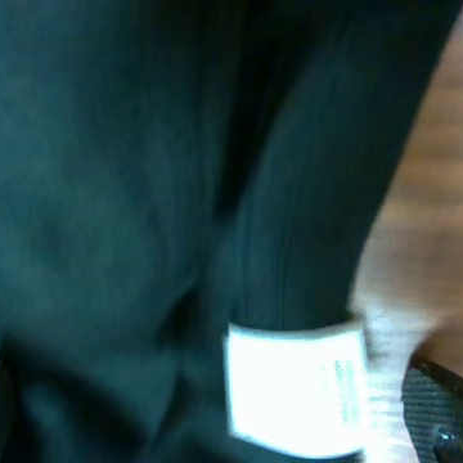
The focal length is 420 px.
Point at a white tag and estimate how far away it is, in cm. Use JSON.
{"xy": [296, 371], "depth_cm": 9.0}
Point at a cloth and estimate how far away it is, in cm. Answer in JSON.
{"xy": [99, 167], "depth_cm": 8.1}
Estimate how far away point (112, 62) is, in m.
0.07
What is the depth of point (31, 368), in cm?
10.1
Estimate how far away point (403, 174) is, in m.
0.08
